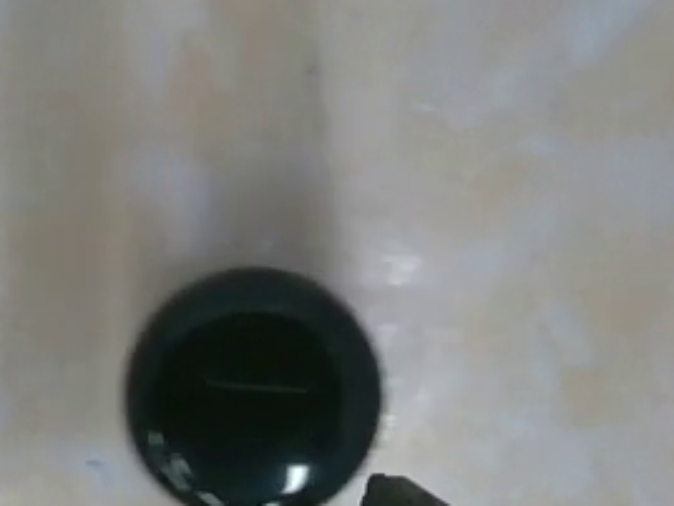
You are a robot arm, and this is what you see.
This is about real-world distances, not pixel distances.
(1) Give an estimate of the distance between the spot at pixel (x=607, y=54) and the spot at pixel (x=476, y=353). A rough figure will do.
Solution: around 0.06 metres
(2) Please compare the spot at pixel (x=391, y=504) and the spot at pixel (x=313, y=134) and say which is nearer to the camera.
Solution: the spot at pixel (x=391, y=504)
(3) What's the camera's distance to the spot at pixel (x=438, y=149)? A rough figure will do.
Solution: around 0.20 metres
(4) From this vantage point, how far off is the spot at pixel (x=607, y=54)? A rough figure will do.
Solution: around 0.20 metres
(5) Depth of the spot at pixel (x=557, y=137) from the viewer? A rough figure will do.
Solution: around 0.20 metres
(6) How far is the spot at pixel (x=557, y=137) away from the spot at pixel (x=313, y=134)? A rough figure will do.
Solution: around 0.05 metres
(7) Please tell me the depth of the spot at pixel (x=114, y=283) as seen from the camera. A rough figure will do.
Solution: around 0.19 metres
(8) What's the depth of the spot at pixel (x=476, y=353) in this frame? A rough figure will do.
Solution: around 0.20 metres
